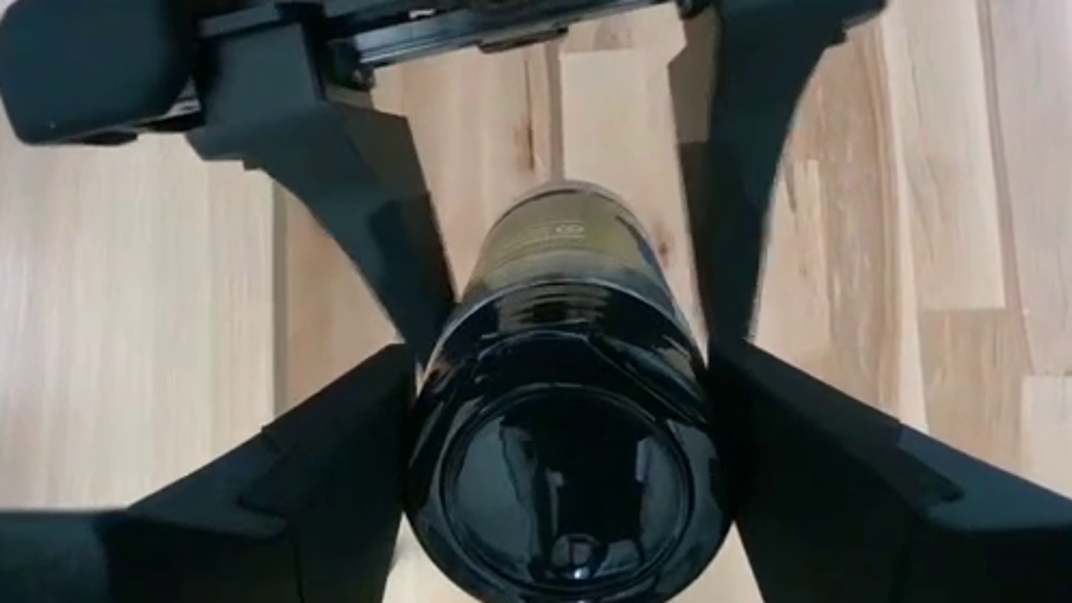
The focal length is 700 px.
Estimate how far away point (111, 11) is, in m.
0.116
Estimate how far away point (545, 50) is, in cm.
38.7
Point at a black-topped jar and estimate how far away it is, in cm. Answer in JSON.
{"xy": [569, 491], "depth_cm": 8.7}
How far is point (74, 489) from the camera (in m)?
0.240
